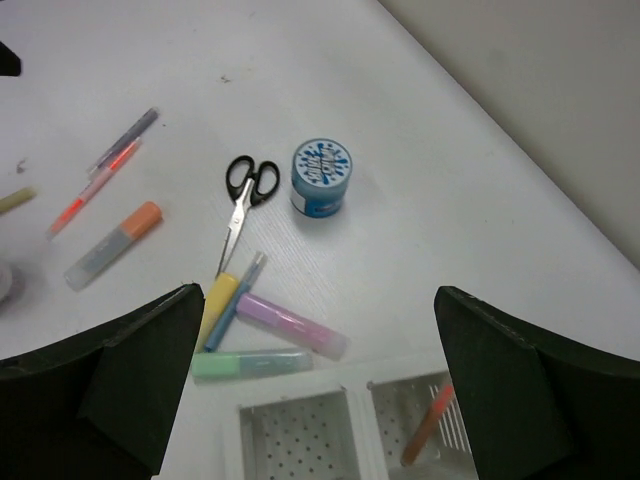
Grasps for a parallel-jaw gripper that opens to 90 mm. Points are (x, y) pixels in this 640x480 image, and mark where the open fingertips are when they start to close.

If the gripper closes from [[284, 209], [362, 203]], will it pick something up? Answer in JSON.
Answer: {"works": false, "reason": "slips"}

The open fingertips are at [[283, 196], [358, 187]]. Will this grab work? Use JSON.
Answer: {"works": true}

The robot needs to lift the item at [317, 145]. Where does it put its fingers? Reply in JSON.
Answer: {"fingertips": [[282, 172], [357, 185]]}

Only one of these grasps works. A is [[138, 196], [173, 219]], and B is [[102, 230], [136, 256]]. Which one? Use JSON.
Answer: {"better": "B", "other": "off_balance"}

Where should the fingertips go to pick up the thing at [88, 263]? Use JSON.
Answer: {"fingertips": [[103, 232], [129, 257]]}

